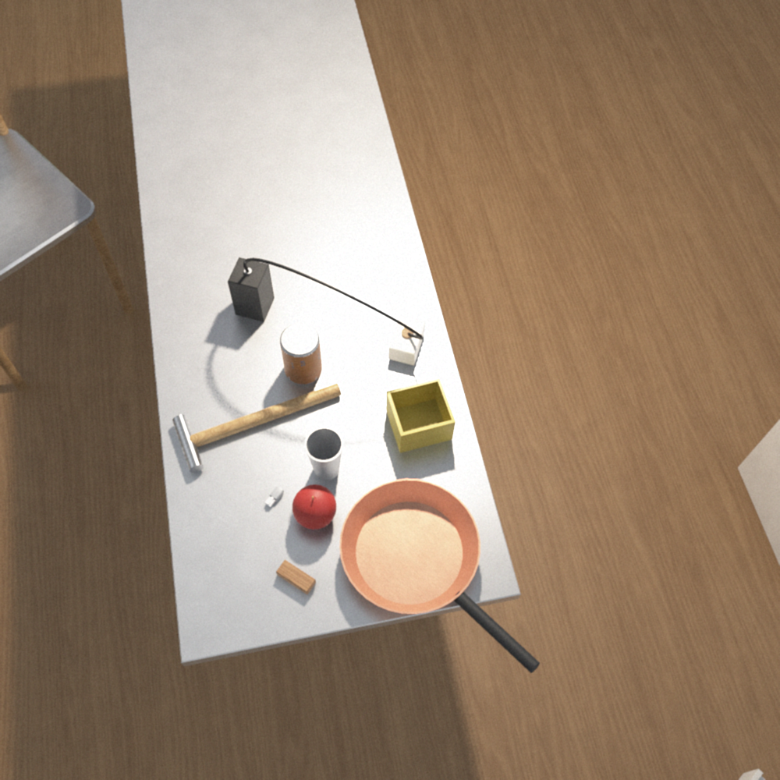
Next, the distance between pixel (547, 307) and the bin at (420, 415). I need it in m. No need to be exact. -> Around 1.2 m.
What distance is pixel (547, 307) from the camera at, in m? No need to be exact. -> Around 2.7 m.
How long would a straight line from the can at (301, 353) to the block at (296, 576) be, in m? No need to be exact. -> Around 0.4 m.
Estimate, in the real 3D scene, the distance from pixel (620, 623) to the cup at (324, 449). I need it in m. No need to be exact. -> Around 1.1 m.
